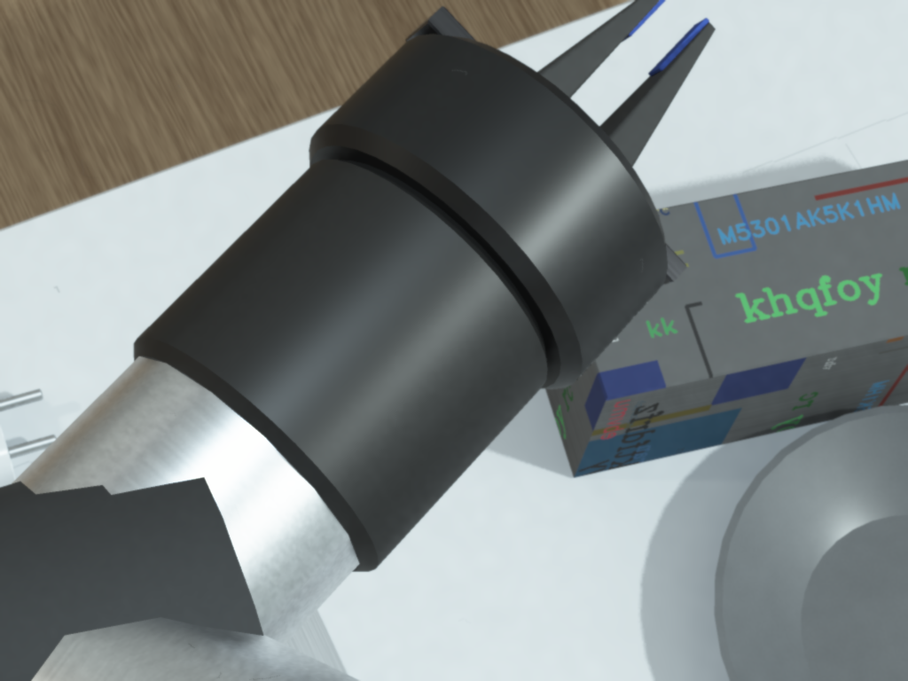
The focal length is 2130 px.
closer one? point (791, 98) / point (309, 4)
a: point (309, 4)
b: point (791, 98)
b
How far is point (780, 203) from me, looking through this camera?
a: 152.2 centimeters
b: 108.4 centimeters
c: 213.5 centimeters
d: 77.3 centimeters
d
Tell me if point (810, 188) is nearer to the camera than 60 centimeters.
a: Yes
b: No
b
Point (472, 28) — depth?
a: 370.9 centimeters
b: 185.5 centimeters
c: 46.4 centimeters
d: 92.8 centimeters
b
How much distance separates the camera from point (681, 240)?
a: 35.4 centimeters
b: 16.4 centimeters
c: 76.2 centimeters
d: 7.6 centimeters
c
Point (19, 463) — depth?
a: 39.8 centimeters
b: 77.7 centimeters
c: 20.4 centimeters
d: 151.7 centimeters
b
